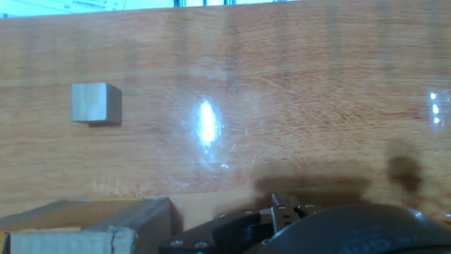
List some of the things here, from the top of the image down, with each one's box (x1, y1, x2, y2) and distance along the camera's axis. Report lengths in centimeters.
- silver metal cube: [71, 83, 122, 125], 25.1 cm
- open cardboard box: [0, 198, 171, 254], 16.9 cm

